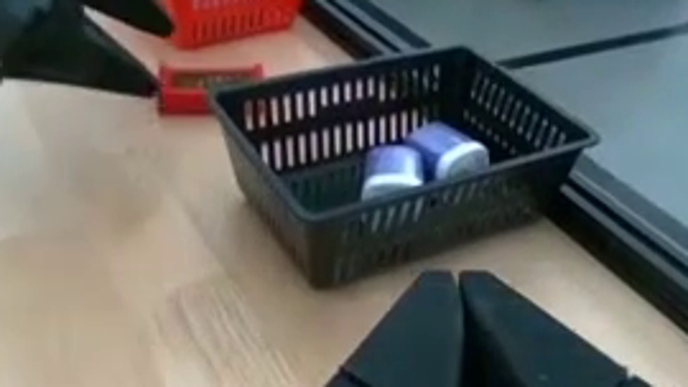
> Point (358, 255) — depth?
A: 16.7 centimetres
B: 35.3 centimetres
B
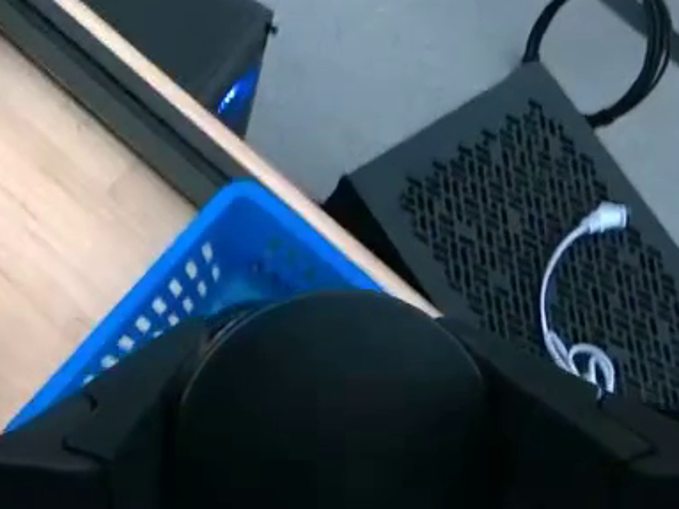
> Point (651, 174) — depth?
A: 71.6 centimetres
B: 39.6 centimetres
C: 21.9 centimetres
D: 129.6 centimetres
D
